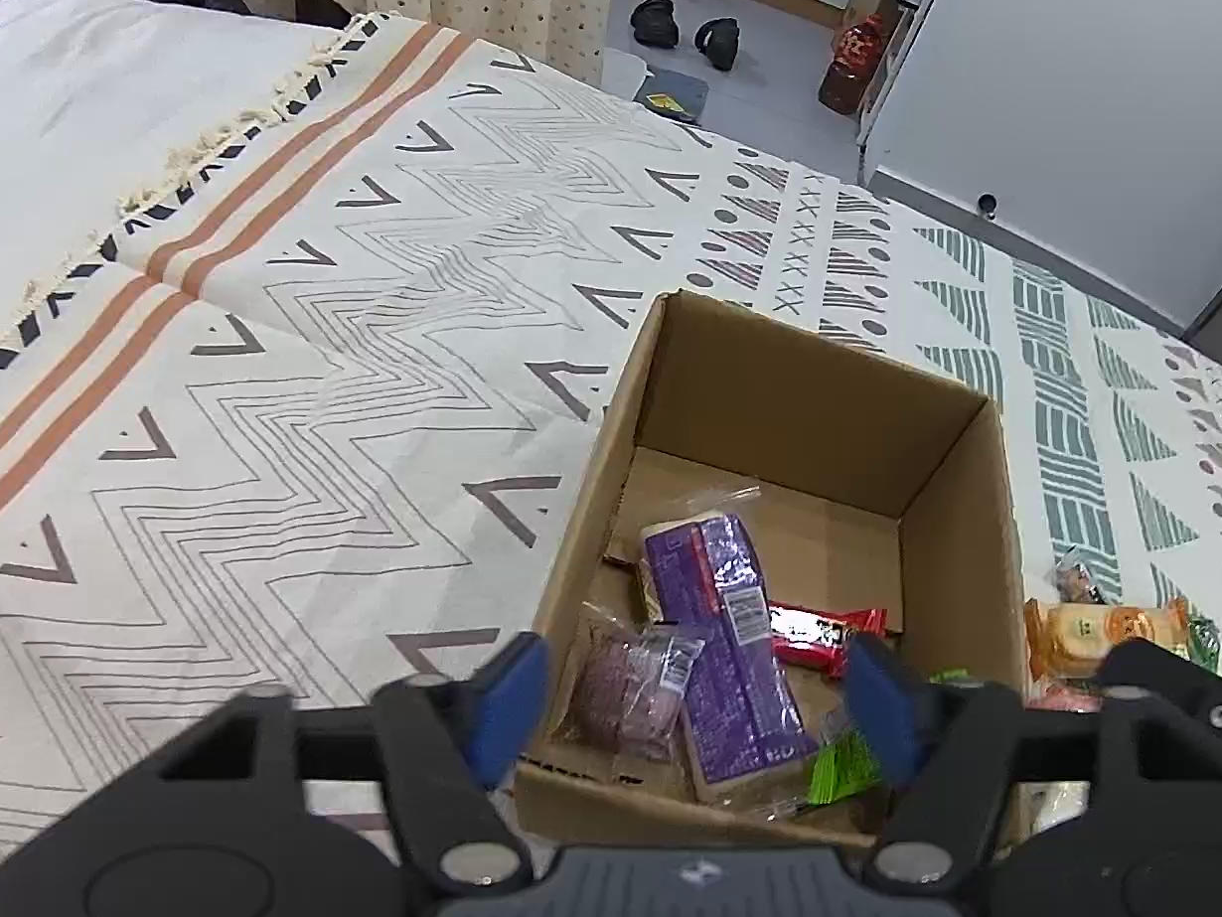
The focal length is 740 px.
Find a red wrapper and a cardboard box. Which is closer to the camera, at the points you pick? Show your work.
Red wrapper: pixel (809, 638), depth ≈ 29.8 cm
Cardboard box: pixel (875, 458), depth ≈ 33.9 cm
Depths: 29.8 < 33.9
Answer: red wrapper
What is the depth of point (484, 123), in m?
0.524
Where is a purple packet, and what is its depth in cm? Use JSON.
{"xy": [704, 575], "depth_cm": 28.4}
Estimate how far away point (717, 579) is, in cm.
28.2
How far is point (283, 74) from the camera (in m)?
0.498
